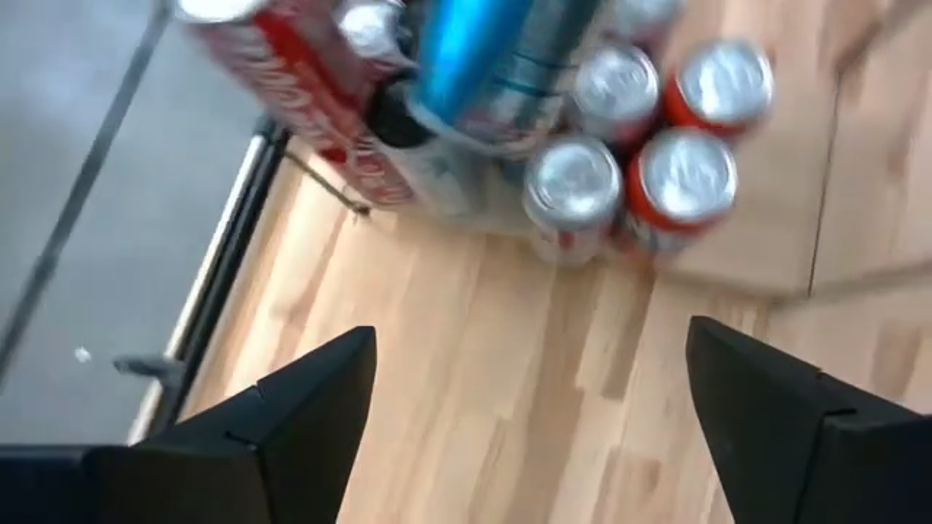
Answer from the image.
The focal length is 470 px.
If you're looking at the red can at 720,88 in the image and want to look at the blue can at 503,45 next, which way do you shift your gaze, left or right? Answer: left
In this photo, which way should my eyes move to go from the red can at 720,88 to the blue can at 503,45, left or right? Answer: left
If the gripper traveled in a straight line from the camera to each object, which trip would be shorter, the red can at 720,88 or the blue can at 503,45? Answer: the blue can
